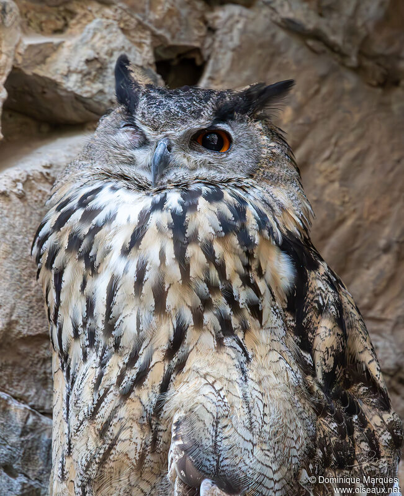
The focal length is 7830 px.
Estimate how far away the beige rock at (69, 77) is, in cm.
563.0
